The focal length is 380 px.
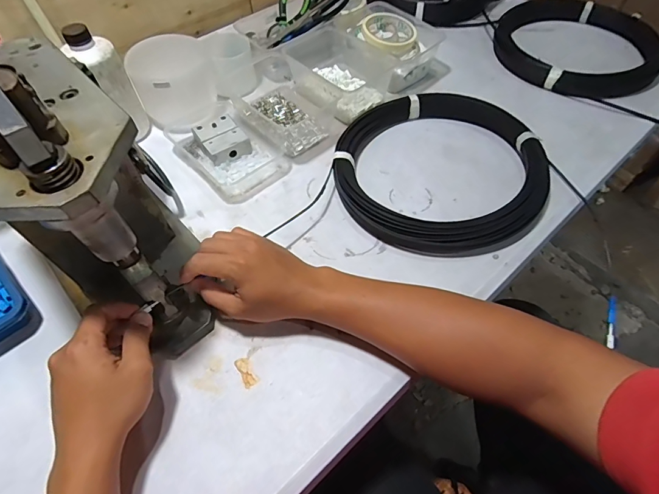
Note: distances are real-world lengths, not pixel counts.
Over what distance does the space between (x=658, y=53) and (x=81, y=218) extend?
88.8 centimetres

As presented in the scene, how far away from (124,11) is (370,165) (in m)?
0.627

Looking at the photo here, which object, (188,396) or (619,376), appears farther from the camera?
(188,396)

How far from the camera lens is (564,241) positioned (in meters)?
1.318

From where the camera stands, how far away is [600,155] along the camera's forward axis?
1.896 feet

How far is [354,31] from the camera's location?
67.4 cm

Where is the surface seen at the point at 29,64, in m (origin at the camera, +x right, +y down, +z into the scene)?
(-0.272, -0.165, 0.348)

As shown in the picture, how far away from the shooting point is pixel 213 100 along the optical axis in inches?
25.40

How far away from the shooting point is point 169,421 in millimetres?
379

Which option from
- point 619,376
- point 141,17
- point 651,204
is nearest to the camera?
point 619,376

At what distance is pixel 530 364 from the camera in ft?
1.060

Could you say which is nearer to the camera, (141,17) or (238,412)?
(238,412)

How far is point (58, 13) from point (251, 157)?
19.54 inches

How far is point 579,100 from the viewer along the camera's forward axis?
24.56 inches

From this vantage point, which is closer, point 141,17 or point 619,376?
point 619,376

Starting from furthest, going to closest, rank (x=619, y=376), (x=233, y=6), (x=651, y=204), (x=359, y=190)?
(x=651, y=204), (x=233, y=6), (x=359, y=190), (x=619, y=376)

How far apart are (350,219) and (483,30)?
53.4 cm

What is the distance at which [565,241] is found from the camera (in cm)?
131.7

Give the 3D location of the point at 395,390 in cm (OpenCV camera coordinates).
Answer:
(6.6, 14.4, 38.6)

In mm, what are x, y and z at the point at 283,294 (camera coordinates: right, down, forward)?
(-45, 47, 384)

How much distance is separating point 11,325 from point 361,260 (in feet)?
1.294

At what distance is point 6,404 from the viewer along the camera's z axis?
0.388 m

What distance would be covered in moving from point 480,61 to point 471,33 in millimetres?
85
